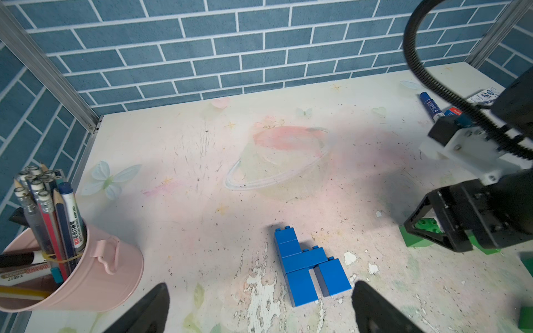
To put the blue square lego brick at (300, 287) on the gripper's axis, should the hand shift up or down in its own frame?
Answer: down
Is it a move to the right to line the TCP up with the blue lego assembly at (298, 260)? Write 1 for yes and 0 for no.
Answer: 1
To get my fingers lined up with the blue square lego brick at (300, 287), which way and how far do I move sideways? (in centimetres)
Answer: 5.5 centimetres right
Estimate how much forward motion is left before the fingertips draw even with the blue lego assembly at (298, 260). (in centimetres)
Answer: approx. 12.8 centimetres
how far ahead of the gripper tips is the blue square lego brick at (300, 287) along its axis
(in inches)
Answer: approx. 4.0 inches
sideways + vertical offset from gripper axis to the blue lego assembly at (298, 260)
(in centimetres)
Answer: 5.5 centimetres right and 13.4 centimetres down
